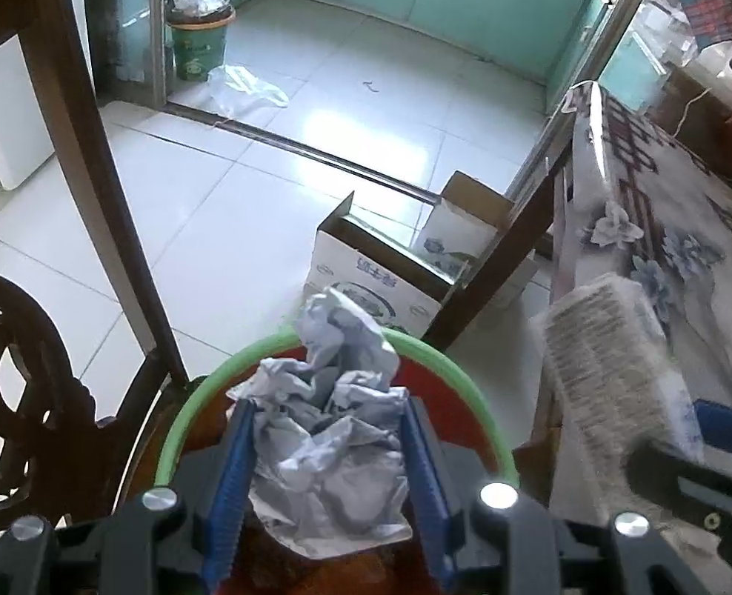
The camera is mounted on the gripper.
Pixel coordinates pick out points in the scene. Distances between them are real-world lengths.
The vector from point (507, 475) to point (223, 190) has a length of 4 feet.
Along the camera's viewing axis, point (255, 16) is 6 feet out.
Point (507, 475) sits 1 foot from the camera.
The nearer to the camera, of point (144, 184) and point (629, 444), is point (629, 444).
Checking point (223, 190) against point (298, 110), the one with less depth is point (223, 190).
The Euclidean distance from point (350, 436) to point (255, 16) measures 8 feet.
